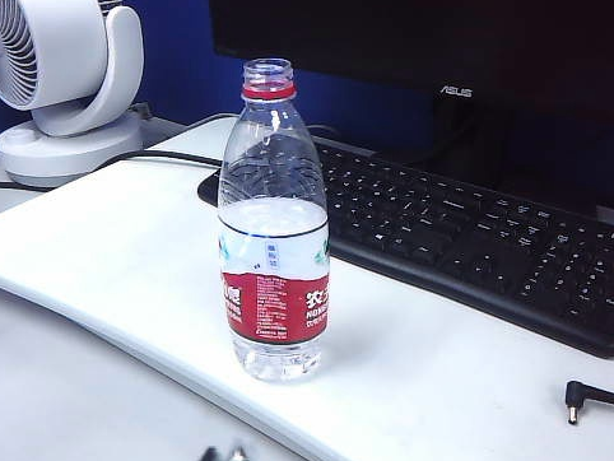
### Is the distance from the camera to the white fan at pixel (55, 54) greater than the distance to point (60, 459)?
Yes

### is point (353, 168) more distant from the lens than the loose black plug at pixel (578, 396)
Yes

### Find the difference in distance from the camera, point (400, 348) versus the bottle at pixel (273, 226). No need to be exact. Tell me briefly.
Estimated 9 centimetres.

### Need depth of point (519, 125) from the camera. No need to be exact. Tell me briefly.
67 centimetres or so.

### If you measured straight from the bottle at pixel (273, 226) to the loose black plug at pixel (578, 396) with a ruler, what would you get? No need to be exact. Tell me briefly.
About 23 centimetres.

